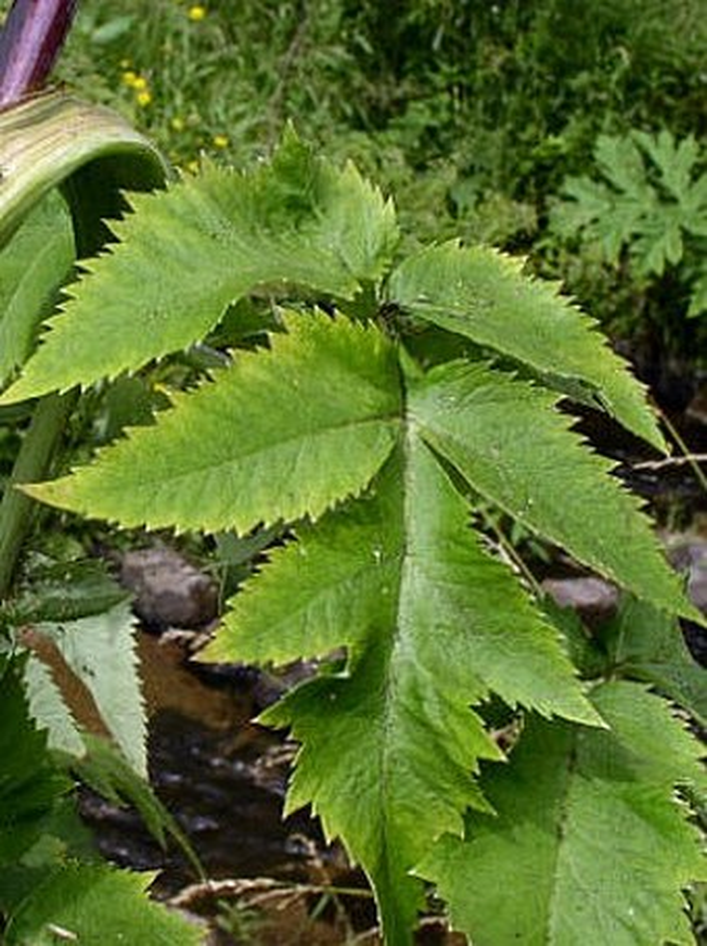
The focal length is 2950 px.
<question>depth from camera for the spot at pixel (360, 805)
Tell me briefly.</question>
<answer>Its depth is about 1.02 metres.</answer>
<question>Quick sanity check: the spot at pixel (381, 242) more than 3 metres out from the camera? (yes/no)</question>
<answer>No</answer>
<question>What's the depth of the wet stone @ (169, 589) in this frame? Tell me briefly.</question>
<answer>I'd say 3.00 metres.</answer>
